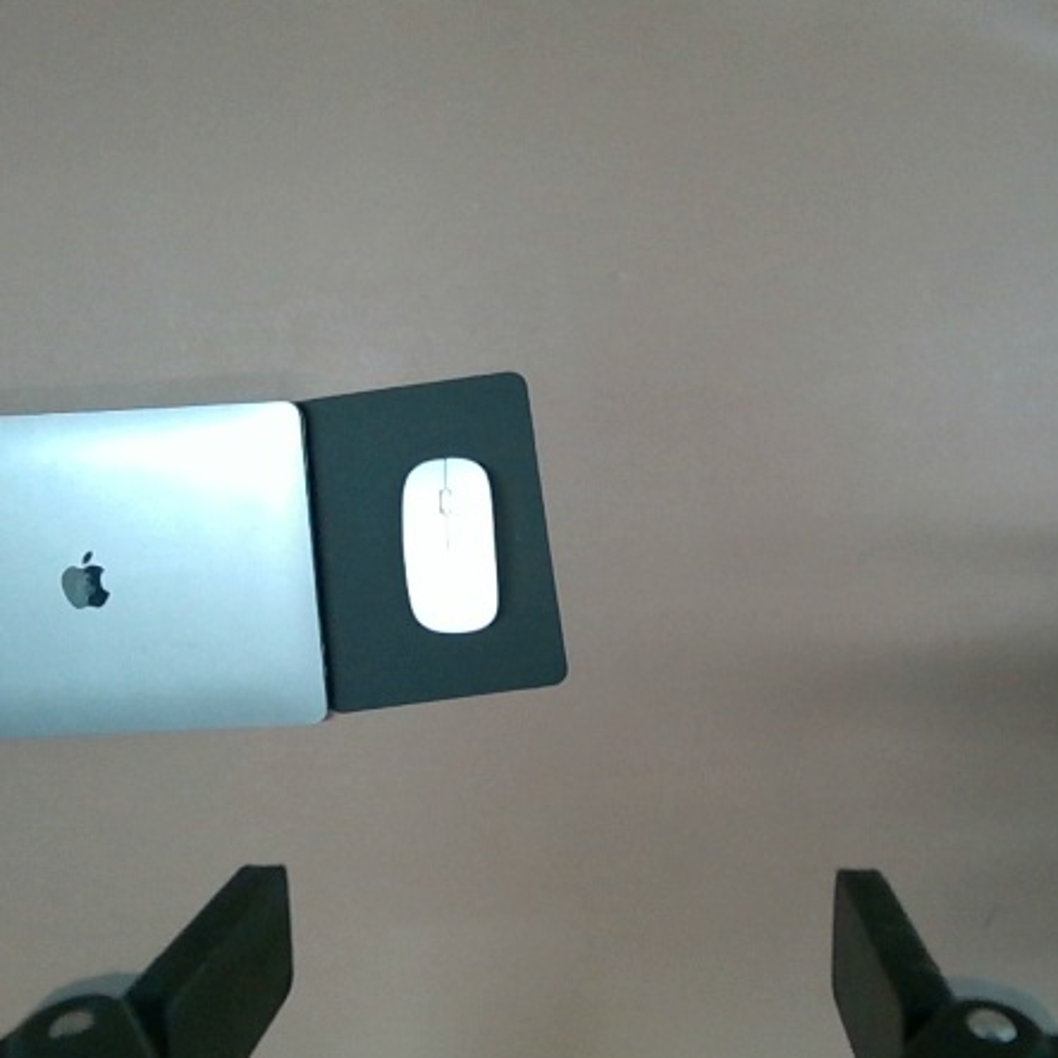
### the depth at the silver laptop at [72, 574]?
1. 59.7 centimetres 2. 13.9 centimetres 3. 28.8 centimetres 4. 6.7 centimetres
1

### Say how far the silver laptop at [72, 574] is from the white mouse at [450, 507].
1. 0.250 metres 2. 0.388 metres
1

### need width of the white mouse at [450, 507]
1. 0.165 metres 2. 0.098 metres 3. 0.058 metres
3

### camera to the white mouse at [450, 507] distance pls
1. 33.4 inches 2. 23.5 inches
2

